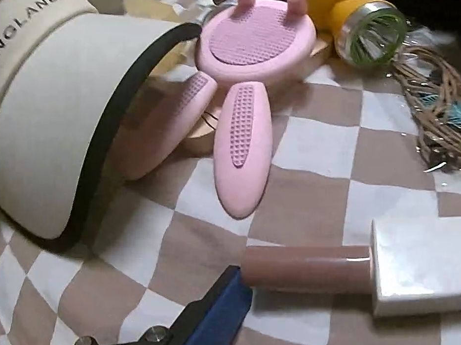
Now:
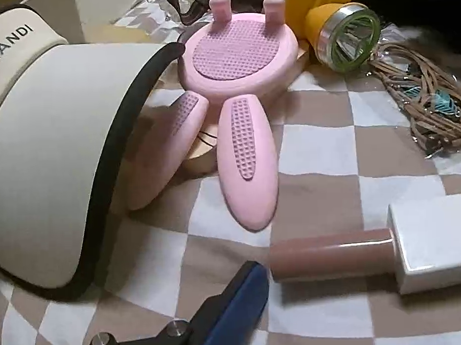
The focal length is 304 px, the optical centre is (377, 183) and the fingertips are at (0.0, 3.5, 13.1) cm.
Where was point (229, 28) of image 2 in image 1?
[250, 13]
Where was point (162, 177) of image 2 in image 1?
[161, 152]
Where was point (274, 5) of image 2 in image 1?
out of view
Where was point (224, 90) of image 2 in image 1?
[233, 74]
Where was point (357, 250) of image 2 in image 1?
[332, 265]
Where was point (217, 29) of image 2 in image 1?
[238, 13]
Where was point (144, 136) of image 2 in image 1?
[151, 110]
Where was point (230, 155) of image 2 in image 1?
[226, 140]
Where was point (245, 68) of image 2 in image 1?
[258, 55]
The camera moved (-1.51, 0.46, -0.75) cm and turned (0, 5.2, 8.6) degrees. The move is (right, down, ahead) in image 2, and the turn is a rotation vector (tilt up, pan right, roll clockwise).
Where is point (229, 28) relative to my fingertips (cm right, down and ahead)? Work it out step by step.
Same point in image 1: (250, 13)
Lens distortion: significant, but it mostly cancels in the depth
With the camera's turn undone = (250, 13) rotated by (0, -5.2, -8.6) degrees = (191, 29)
Shift in x = 191 − 229 = -38 px
Pixels from centre = 191 − 377 = -186 px
Depth = (focal length × move right − pixels from centre × move ahead) ÷ shift = (304 × (-1.51) − (-186) × (-0.75)) ÷ (-38) = (-459.04 − 139.5) ÷ (-38) = -598.54 ÷ (-38) = 15.8 cm
Right of the camera ≈ -9.4 cm
Down from the camera ≈ -9.8 cm
Offset = (right, down, depth) − fingertips = (-9.4, -9.8, 15.8) − (0.0, 3.5, 13.1) = (-9.4, -13.3, 2.7) cm
Between the fingers? no
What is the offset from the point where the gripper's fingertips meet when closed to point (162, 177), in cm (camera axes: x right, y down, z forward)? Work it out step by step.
Same point in image 1: (161, 152)
Lens distortion: too large to triangulate
Estimated depth ≈ 11.8 cm
Right of the camera ≈ -10.2 cm
Down from the camera ≈ -0.3 cm
Offset = (right, down, depth) − fingertips = (-10.2, -0.3, 11.8) − (0.0, 3.5, 13.1) = (-10.2, -3.8, -1.3) cm
Between the fingers? no
